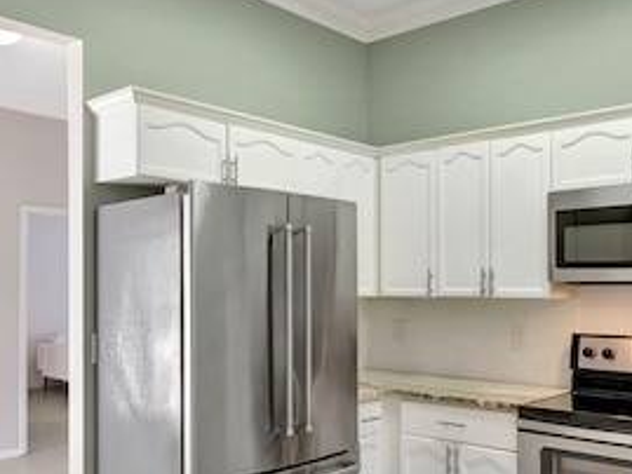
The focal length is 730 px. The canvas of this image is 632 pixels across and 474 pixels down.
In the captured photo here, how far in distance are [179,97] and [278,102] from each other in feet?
2.54

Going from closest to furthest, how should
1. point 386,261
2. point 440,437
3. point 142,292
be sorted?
point 142,292 < point 440,437 < point 386,261

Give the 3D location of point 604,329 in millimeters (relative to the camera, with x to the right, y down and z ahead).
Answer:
(1314, 429, 3352)

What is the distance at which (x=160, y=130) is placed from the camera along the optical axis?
2.84m

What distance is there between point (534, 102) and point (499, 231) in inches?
28.7

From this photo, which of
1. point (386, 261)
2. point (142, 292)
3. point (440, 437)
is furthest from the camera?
point (386, 261)

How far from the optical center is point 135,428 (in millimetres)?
2676

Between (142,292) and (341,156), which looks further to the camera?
(341,156)

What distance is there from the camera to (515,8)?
12.4ft

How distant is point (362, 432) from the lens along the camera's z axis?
10.7 ft

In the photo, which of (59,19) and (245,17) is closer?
(59,19)

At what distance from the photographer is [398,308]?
4.15m

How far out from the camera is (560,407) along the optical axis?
297cm

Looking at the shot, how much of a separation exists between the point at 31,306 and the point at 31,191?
376cm

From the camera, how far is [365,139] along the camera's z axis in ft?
14.4

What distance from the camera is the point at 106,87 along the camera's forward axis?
9.96 ft

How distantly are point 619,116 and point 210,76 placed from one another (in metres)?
1.82

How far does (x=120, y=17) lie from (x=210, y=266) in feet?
4.06

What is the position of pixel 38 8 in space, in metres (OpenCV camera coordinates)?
(-1.06, -0.87, 2.84)

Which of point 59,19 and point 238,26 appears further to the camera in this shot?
point 238,26

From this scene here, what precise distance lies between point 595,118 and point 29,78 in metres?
4.00

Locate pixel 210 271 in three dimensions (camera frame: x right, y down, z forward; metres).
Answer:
(-0.38, 0.12, 2.59)

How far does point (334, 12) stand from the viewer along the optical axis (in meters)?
4.12
